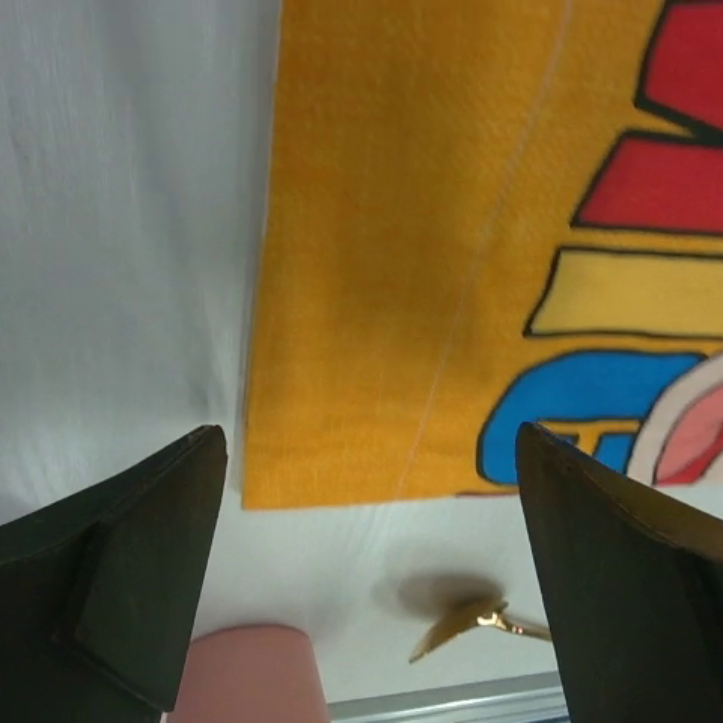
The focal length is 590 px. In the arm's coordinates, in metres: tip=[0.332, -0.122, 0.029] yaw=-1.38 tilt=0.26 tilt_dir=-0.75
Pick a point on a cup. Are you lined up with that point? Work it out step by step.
Cup: at (252, 678)
Going straight down, the gripper lands at: (359, 405)
Gap right in the picture ≈ -0.048 m
Gap up in the picture ≈ -0.128 m
Picture right, in the arm's axes = (cos(yaw), sin(yaw)) = (cos(-1.38), sin(-1.38)) = (0.190, -0.982)
Picture up, in the arm's axes = (-sin(yaw), cos(yaw)) = (0.982, 0.190)
Move = gap right × picture right + gap up × picture up = -0.048 × (0.190, -0.982) + (-0.128) × (0.982, 0.190) = (-0.135, 0.023) m
New position = tip + move = (0.332, -0.122) + (-0.135, 0.023) = (0.197, -0.099) m
Length of the move = √((-0.135)² + 0.023²) = 0.137 m
Lined up (within 0.02 m)? 0.137 ≥ 0.02, so no
